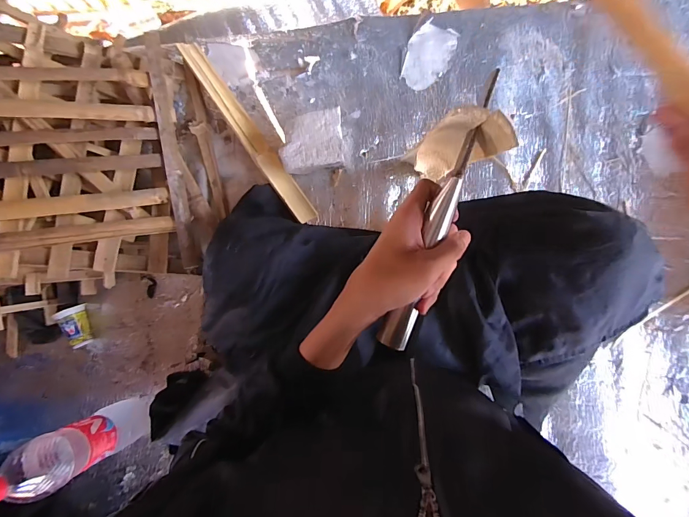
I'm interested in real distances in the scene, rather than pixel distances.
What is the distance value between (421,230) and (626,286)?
37.0cm

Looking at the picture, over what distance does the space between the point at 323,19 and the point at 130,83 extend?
68.8cm

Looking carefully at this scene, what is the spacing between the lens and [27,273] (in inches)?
27.02

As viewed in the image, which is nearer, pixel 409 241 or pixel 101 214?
pixel 409 241

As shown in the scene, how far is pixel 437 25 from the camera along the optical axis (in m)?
0.81

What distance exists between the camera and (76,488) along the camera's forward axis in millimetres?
716

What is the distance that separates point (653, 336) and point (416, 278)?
641mm

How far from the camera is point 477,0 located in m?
1.32

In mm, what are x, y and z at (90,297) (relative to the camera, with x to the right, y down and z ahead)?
(-573, 87, 776)

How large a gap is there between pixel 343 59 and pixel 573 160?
54.6 cm

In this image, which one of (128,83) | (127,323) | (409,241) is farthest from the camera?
(127,323)

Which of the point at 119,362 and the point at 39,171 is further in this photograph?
the point at 119,362

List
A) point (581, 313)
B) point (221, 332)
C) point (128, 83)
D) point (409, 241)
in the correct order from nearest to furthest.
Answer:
point (409, 241)
point (581, 313)
point (221, 332)
point (128, 83)

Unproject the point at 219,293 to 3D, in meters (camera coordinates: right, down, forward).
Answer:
(-0.225, 0.063, 0.629)

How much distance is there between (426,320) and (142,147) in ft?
2.33

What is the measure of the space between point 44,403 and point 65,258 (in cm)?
36.2

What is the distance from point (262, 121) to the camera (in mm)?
816

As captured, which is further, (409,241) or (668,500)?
(668,500)

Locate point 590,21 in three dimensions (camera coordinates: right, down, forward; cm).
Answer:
(52.6, -51.0, 76.9)

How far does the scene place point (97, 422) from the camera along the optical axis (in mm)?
625

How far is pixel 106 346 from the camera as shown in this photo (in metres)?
0.79

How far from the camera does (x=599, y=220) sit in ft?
1.68

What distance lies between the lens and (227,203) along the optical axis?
0.80m
